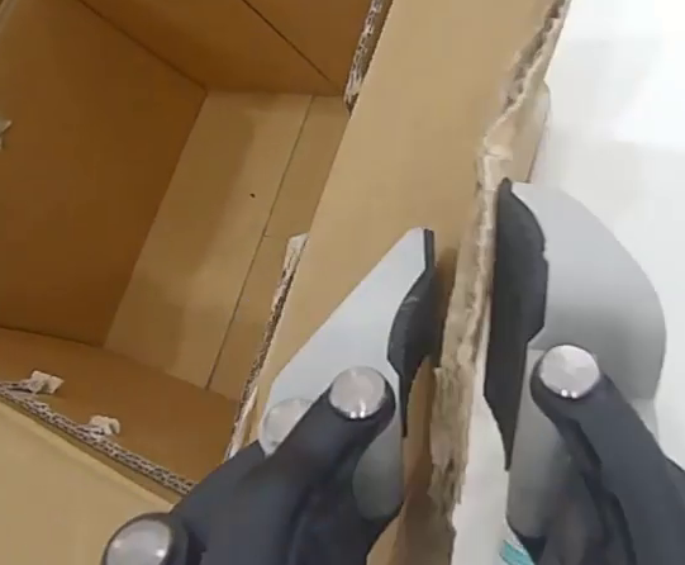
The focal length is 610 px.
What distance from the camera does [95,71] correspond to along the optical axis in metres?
0.424

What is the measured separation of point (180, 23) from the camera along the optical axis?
395mm

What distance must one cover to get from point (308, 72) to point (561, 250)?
337 mm

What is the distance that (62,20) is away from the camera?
40.1 centimetres

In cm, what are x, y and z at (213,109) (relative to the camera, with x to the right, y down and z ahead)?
(-10.0, -13.3, 48.9)

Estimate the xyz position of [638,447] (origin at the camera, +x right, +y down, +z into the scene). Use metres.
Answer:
(0.037, 0.022, 0.073)

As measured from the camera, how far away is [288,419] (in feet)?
0.291

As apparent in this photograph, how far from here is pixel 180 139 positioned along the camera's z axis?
19.32 inches

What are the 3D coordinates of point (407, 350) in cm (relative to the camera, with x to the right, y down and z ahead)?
(1.0, 1.1, 10.2)

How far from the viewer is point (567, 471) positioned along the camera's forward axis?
0.079 m

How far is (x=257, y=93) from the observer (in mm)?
465

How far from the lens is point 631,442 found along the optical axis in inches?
2.92

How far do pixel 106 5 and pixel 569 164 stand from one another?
302 millimetres

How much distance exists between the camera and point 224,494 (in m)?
0.083
